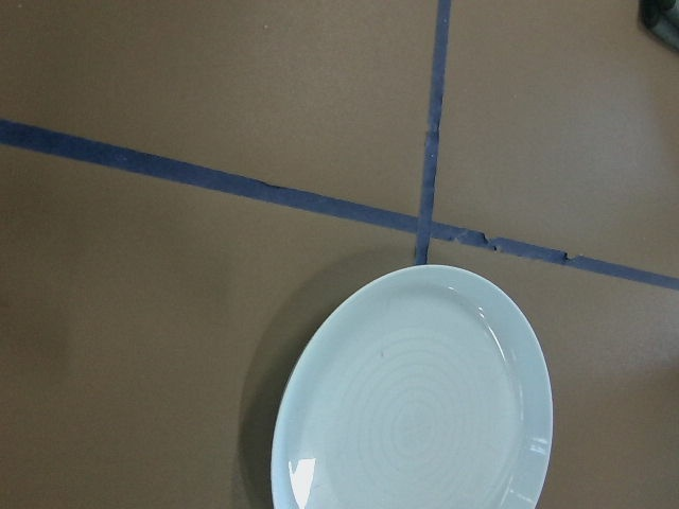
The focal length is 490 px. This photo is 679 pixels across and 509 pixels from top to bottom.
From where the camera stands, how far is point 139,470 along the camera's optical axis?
0.711 feet

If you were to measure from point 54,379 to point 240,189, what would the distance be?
0.115 m

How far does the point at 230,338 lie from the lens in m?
0.237

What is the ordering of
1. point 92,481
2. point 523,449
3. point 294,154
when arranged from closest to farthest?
point 92,481
point 294,154
point 523,449

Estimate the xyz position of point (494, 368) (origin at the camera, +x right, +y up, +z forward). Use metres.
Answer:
(0.098, -0.070, 0.309)

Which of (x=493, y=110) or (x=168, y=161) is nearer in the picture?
(x=168, y=161)

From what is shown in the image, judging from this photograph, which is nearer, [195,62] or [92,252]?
[92,252]

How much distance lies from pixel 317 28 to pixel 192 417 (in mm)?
208

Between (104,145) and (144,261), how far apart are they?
53 millimetres

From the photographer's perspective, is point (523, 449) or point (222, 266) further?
point (523, 449)

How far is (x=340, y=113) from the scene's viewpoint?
26.9 centimetres

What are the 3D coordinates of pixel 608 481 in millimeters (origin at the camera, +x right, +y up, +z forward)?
(202, -169, 367)

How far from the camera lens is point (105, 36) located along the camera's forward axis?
0.706 ft

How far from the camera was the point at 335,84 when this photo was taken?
0.881 feet

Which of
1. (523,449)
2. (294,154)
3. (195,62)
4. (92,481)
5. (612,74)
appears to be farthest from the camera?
(612,74)

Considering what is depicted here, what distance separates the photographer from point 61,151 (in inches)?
8.12

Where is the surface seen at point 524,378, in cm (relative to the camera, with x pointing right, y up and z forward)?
(11.8, -7.8, 31.5)

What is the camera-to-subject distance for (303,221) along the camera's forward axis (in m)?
0.257

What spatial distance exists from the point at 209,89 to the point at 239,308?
0.106m

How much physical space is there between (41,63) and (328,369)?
0.189 m

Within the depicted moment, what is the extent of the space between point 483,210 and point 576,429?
0.578 feet

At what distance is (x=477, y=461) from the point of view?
30.1 centimetres

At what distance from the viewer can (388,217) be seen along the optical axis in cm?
28.2
